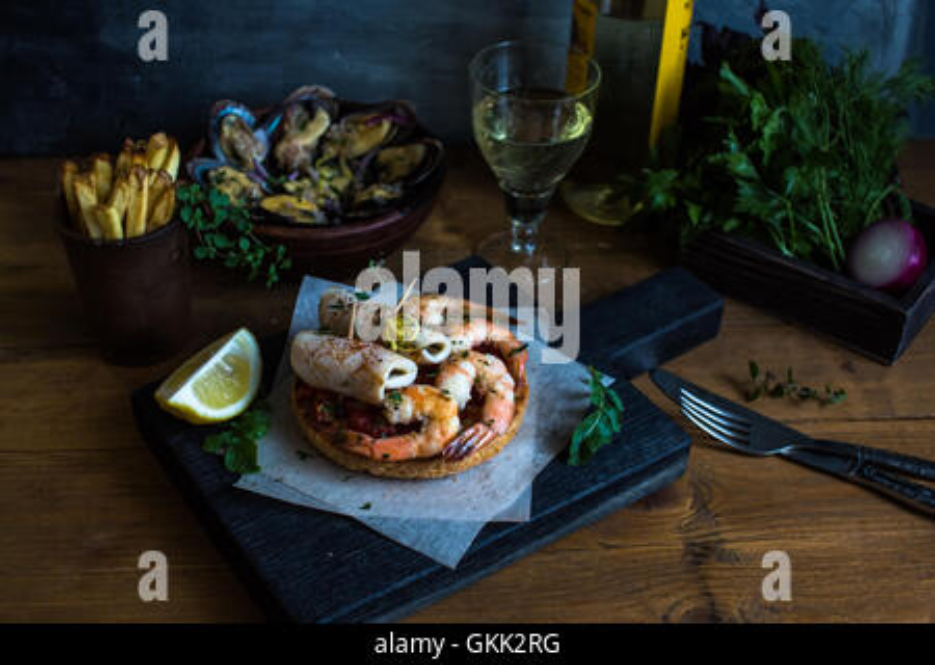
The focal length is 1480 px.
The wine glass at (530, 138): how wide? That'd be about 7 cm.
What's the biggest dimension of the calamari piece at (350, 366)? Around 7 cm, longest side.
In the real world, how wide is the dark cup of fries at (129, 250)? I'd put it at 7 cm.
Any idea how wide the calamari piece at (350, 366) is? About 3 cm across.
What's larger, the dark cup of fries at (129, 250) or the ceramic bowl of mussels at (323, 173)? the ceramic bowl of mussels
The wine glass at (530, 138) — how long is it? It's 14 cm long.
